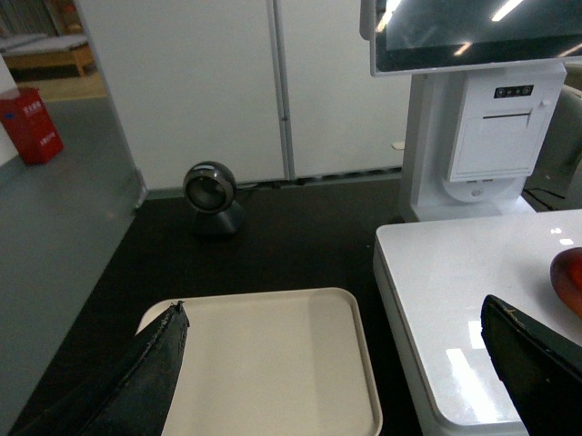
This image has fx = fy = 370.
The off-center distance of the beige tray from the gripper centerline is 1.5 inches left.
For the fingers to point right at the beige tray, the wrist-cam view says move down.
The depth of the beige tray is 17.8 inches.
